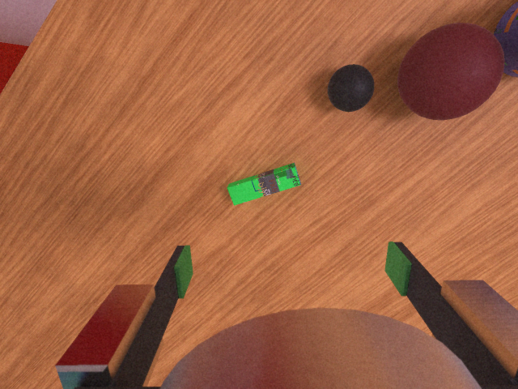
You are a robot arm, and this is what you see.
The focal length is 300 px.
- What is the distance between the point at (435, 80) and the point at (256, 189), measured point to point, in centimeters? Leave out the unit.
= 17.6
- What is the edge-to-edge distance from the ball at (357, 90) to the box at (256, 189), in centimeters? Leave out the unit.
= 6.6
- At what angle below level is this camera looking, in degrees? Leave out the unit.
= 69
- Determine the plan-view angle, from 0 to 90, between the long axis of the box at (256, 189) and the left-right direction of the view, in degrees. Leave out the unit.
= 19
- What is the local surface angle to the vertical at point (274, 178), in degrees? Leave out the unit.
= 89
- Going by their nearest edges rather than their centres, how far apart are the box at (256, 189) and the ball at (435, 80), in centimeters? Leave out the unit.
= 11.0
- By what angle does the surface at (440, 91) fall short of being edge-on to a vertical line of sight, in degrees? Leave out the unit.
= 54
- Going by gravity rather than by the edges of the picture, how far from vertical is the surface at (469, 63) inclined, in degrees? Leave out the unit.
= 79
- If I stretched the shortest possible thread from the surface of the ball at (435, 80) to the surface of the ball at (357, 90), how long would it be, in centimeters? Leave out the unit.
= 1.9
